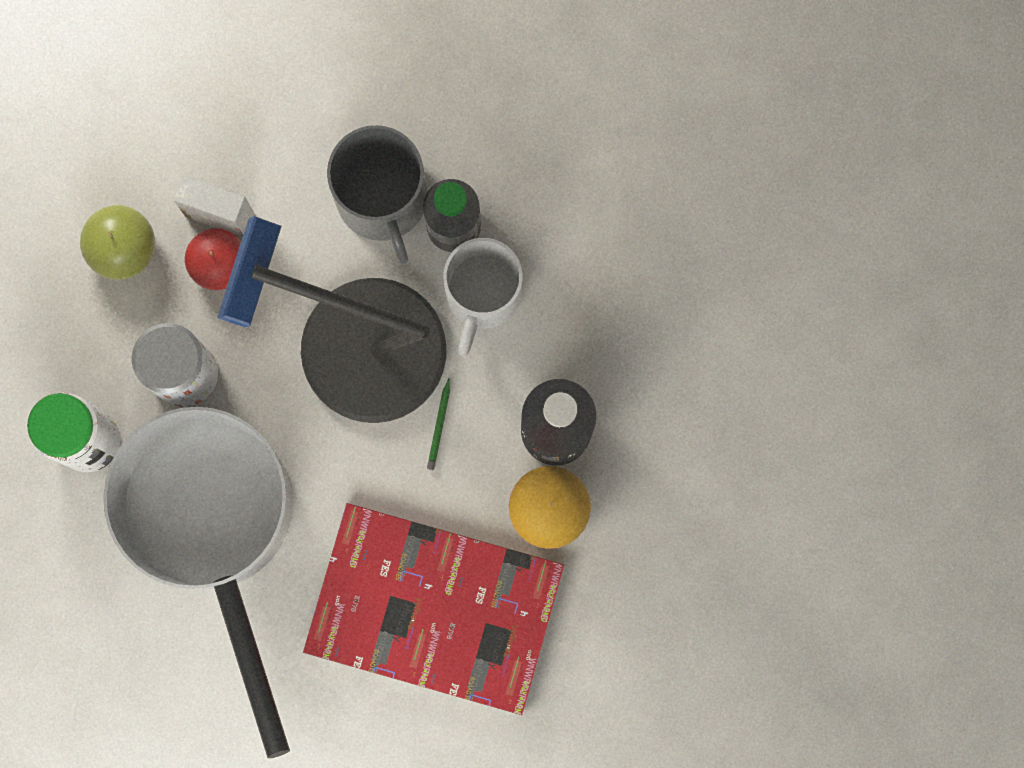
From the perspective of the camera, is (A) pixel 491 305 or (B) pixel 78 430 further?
(A) pixel 491 305

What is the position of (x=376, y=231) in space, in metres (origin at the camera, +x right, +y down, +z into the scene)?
(-0.131, -0.147, 2.199)

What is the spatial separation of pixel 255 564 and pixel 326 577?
0.311 ft

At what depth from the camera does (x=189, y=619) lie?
220.2cm

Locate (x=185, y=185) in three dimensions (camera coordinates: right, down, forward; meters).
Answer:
(-0.311, -0.189, 2.171)

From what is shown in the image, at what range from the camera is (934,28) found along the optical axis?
89.52 inches

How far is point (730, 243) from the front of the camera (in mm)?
2247

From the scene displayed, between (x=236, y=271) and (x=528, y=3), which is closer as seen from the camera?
(x=236, y=271)

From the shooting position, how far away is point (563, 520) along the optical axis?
214.5 centimetres

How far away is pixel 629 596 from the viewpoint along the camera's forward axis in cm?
220.5

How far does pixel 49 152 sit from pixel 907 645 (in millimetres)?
971

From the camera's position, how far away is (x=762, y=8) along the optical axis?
7.468 feet

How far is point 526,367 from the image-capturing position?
87.88 inches

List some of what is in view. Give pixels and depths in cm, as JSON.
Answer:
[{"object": "can", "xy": [174, 365], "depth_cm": 210.9}, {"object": "pen", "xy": [439, 426], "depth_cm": 221.7}]

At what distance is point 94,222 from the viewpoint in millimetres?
2187

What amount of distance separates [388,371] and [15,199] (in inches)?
16.14

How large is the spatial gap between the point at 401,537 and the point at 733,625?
0.332 meters

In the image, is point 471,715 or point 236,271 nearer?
point 236,271
